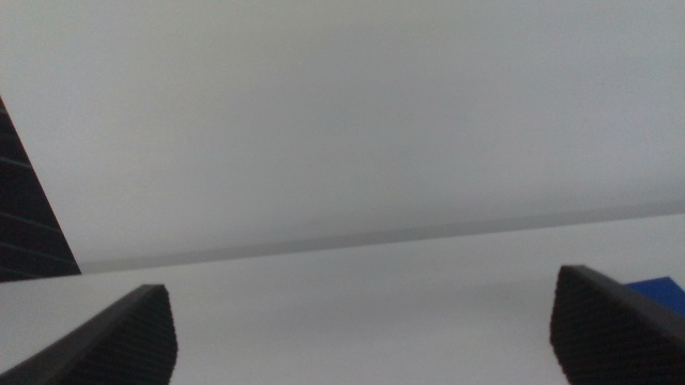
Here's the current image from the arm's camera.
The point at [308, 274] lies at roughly 62.6 centimeters from the camera.
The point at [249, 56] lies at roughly 54.8 centimeters from the camera.
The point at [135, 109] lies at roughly 56.3 centimeters from the camera.
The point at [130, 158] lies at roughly 59.8 centimeters from the camera.
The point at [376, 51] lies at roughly 56.7 centimeters from the camera.
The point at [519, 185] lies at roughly 72.0 centimeters from the camera.
